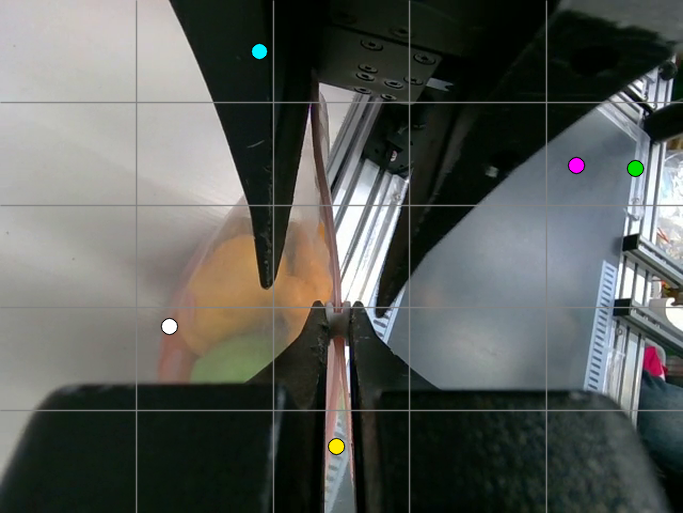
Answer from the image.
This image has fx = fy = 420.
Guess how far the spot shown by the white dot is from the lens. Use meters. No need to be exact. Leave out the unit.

0.40

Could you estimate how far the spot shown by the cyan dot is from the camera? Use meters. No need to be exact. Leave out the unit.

0.09

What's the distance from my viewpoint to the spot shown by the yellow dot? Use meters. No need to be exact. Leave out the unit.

0.11

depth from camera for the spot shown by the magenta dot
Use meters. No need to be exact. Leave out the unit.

0.71

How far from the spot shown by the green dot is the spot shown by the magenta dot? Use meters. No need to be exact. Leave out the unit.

0.17

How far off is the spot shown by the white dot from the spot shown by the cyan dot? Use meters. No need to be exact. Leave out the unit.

0.36

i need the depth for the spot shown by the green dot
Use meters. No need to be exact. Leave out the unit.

0.78

